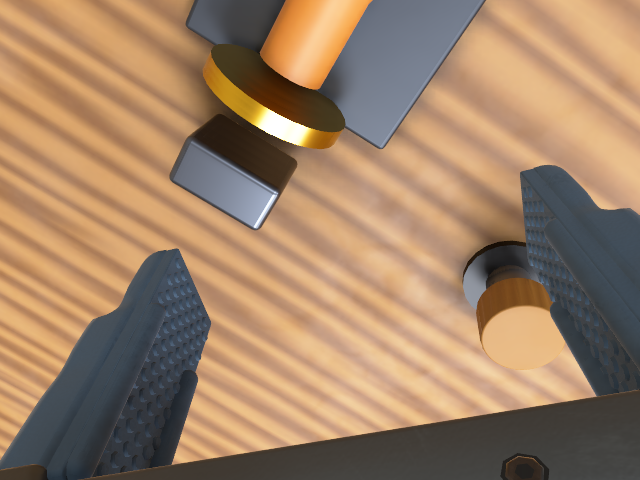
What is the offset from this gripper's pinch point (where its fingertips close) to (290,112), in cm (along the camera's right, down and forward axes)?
(-2.3, -6.3, 9.8)

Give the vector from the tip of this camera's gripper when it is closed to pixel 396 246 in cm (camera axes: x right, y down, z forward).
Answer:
(4.0, 0.0, 19.6)

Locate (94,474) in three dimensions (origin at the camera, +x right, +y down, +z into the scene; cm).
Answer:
(-4.0, 4.2, 9.6)

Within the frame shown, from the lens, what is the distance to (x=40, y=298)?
0.421 m

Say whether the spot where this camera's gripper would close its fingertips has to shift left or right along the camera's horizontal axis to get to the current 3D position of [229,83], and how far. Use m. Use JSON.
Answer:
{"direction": "left", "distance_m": 0.050}

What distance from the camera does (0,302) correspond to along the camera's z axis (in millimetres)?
430

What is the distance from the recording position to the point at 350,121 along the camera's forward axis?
0.303 metres

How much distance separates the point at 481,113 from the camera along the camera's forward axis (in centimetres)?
30.1

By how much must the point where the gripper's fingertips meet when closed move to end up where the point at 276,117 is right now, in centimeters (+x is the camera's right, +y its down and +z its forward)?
(-2.9, -5.9, 8.9)

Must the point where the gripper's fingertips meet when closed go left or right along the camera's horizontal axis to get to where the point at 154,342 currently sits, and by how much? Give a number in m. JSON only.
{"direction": "left", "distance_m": 0.048}

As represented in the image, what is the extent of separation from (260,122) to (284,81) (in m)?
0.049

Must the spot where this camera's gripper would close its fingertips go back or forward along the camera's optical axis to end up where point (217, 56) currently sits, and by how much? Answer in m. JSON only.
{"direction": "forward", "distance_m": 0.104}

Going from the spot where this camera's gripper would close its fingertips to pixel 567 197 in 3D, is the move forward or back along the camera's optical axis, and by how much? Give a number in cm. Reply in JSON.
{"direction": "back", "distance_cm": 3.2}

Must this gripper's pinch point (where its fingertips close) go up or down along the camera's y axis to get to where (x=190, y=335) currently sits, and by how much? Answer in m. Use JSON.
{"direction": "down", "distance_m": 0.023}

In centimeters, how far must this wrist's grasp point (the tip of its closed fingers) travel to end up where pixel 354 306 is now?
22.7

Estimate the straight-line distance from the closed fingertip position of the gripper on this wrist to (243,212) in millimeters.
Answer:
142

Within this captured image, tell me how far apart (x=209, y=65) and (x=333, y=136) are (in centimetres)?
6.7

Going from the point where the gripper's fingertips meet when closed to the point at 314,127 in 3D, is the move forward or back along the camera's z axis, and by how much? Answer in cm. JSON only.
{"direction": "forward", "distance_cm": 9.9}

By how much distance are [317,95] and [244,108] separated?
63 mm

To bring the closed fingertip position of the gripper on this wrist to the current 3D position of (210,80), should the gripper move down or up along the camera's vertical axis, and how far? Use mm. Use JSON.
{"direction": "up", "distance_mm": 78}
